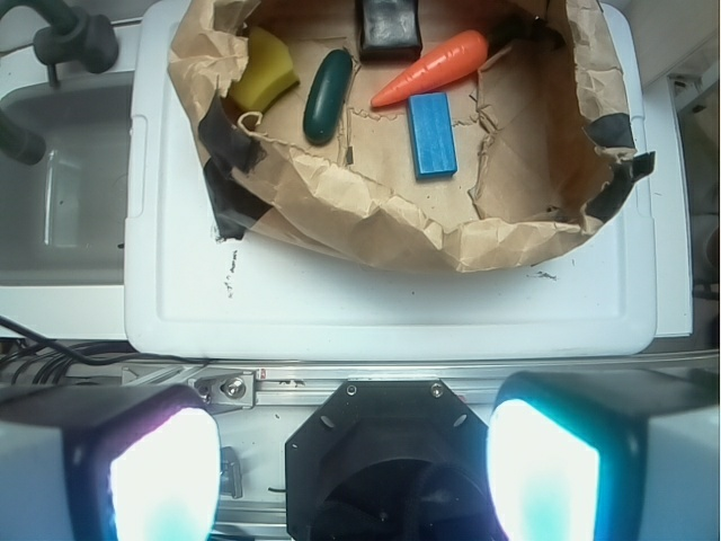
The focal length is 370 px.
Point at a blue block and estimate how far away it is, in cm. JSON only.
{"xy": [429, 112], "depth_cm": 27.2}
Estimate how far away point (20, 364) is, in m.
0.302
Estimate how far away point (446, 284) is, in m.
0.282
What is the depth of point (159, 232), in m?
0.288
